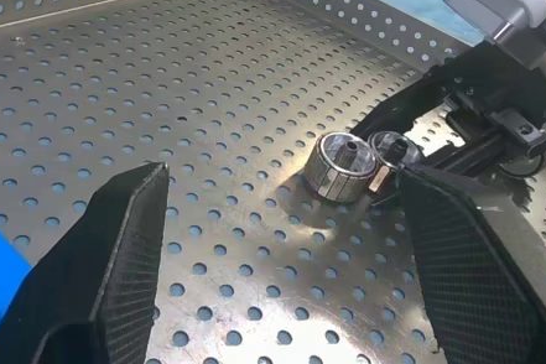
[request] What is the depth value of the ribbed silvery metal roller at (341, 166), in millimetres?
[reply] 269 mm, roughly.
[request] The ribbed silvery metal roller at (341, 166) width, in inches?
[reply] 1.2 in or so.
